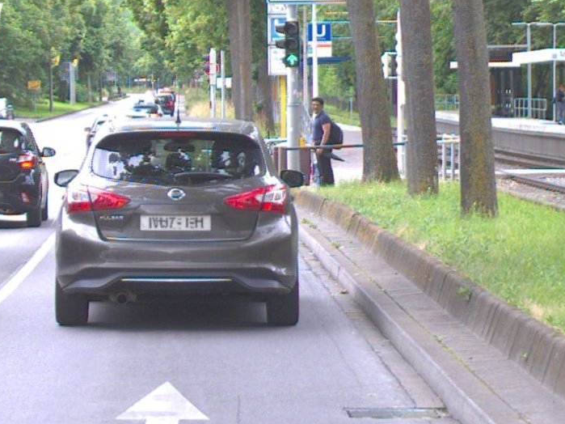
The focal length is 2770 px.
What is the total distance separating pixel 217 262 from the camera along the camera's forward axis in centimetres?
1890

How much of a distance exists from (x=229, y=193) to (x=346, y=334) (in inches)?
56.7

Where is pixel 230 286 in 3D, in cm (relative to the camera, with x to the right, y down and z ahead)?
(-35, 51, 1888)

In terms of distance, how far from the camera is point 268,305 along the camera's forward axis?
1970 centimetres

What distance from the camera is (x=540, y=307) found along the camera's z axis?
16606mm

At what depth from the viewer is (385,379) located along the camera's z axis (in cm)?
1625

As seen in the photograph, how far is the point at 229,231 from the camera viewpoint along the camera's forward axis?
1900 cm

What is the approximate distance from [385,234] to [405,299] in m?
8.74

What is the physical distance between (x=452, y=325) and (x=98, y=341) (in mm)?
2411

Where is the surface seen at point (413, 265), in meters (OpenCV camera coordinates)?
(1.18, 0.47, 24.97)

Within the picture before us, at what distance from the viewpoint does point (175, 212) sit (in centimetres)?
1899

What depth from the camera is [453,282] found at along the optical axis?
69.2ft

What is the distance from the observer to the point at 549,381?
575 inches

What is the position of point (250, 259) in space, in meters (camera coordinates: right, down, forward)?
(-0.22, 0.32, 18.89)

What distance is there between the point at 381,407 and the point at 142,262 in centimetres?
439

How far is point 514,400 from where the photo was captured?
13.8m
